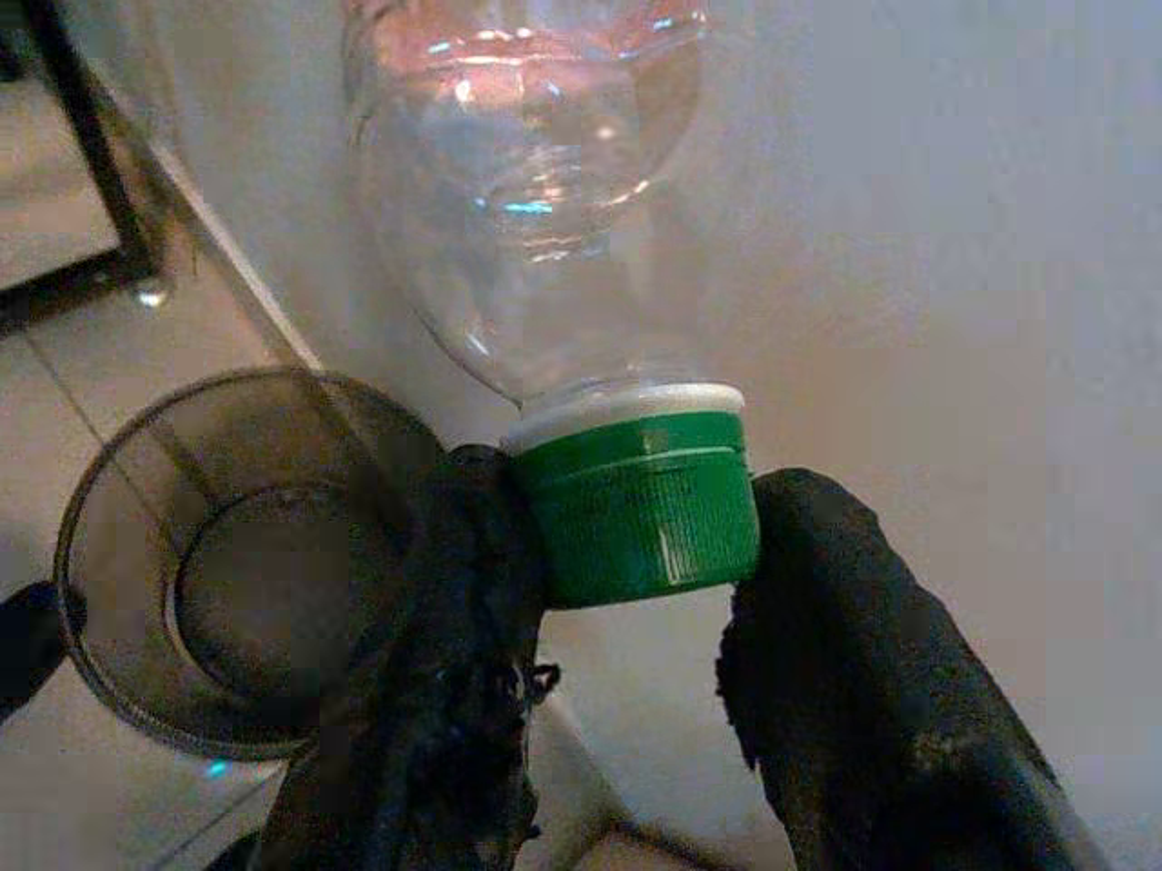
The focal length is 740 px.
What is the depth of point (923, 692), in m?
0.06
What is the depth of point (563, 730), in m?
0.73
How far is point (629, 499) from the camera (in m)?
0.08
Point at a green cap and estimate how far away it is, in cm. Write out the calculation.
Pixel: (643, 503)
Opposite edges: (541, 526), (750, 488)
Size in the image = √((750 - 541)² + (526 - 488)²) = 212 px
True size ≈ 2.4 cm
Distance from the camera = focal length × true size / size in the image = 740 × 2.4 / 212 = 8.4 cm
